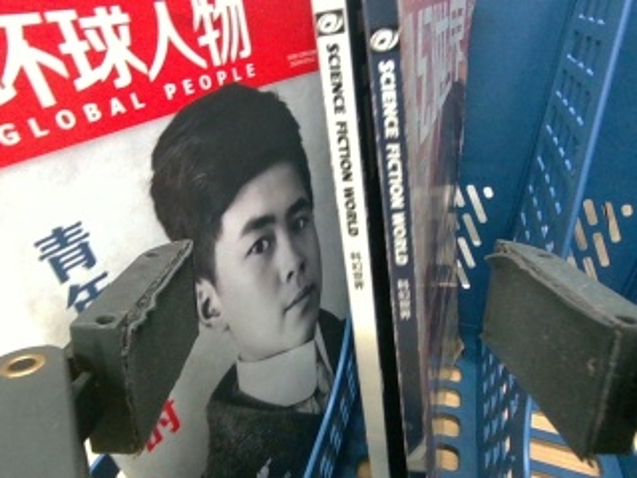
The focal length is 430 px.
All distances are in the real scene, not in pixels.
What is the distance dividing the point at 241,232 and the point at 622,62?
0.223 meters

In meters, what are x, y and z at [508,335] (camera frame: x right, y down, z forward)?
(0.040, 0.020, 0.092)

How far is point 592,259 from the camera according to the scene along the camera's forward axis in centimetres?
29.5

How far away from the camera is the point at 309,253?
0.839 ft

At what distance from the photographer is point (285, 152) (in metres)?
0.238

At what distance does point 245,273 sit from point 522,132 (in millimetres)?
188

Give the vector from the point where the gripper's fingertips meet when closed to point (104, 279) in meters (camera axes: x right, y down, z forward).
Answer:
(-0.083, 0.008, 0.042)

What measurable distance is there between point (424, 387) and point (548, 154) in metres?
0.162

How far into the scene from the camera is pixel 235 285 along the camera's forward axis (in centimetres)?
20.8

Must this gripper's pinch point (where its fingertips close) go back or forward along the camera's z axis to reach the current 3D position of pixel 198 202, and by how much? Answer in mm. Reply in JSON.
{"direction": "forward", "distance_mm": 78}

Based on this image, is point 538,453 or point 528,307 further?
point 538,453

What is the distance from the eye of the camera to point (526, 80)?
252mm

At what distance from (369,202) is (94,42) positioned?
0.120m

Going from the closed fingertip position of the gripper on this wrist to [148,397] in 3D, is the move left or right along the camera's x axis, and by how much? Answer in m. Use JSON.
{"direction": "left", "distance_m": 0.036}

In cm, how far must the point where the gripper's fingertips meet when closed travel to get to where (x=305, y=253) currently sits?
14.1

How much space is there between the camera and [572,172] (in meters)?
0.182

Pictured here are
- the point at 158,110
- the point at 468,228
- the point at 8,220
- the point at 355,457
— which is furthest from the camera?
the point at 468,228

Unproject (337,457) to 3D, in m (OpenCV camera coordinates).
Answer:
(0.011, 0.130, 0.257)

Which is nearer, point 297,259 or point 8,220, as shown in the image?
point 8,220

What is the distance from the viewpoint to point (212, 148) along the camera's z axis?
0.645 feet

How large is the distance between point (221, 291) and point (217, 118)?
3.17 inches

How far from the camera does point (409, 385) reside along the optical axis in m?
0.123

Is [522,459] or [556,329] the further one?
[522,459]

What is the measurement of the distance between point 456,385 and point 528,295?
0.843 feet

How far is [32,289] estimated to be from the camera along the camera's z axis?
0.136m

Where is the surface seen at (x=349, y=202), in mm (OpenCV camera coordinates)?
(8, -9, 108)

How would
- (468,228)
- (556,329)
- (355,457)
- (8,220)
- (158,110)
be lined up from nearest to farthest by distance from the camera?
(556,329)
(8,220)
(158,110)
(355,457)
(468,228)
